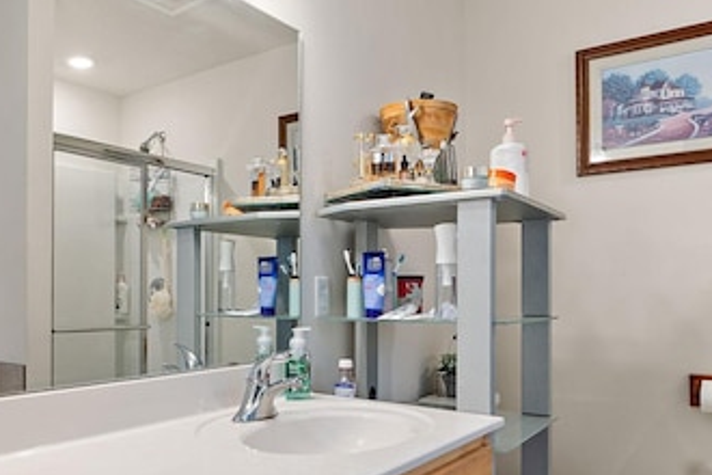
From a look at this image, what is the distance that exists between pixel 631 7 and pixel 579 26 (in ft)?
0.57

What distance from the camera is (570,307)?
2.68 meters

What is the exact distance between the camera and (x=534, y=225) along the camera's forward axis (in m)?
2.16

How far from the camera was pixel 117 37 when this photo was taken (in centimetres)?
132

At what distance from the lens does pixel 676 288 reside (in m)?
2.51

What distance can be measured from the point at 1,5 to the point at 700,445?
2.53 metres

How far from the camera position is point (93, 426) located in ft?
3.77

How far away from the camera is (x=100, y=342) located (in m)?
1.22

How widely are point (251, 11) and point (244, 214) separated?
510mm

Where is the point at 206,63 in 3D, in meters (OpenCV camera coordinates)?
(-0.37, -0.41, 1.54)

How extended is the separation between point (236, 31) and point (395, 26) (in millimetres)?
877

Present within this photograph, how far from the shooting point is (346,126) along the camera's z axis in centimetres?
203

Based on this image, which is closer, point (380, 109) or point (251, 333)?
point (251, 333)

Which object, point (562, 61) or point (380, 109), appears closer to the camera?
point (380, 109)

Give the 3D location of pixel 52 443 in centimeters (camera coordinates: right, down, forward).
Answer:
(-54, 37, 106)

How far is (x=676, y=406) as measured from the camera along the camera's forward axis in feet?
8.14

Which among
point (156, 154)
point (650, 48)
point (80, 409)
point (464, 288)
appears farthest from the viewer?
point (650, 48)

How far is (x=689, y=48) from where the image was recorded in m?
2.56

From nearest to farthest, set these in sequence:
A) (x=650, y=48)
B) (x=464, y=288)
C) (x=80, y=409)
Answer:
(x=80, y=409) < (x=464, y=288) < (x=650, y=48)

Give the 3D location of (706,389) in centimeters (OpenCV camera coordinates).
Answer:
(115, 52, 238)

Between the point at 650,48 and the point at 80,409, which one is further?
the point at 650,48

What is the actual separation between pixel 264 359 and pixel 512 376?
5.19ft

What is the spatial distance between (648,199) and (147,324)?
6.44 feet
